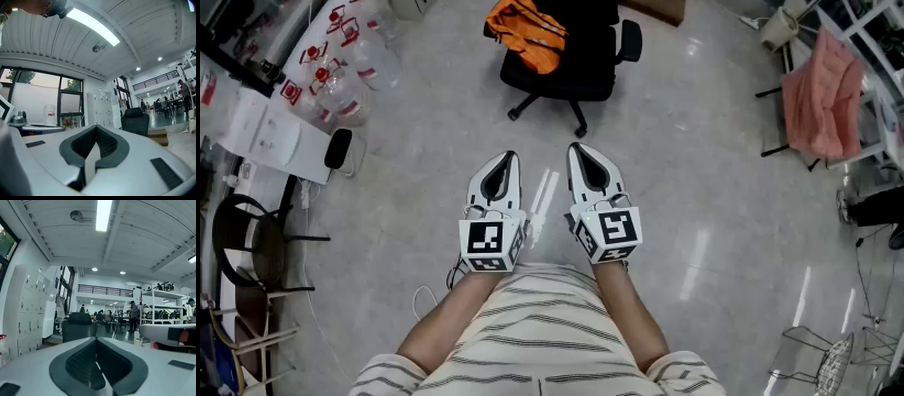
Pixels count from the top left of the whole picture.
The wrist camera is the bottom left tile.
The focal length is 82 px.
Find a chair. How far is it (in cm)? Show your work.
Location: (79, 326)
Edge pixels: (61, 328), (93, 322)
Size in pixels = √((93 - 61)² + (328 - 322)²) = 33 px
Physical size ≈ 46.0 cm
Distance from the camera = focal length · physical size / size in pixels = 82 · 46.0 / 33 = 114.3 cm
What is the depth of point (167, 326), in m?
0.091
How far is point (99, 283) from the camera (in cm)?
516.4
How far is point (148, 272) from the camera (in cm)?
267.7
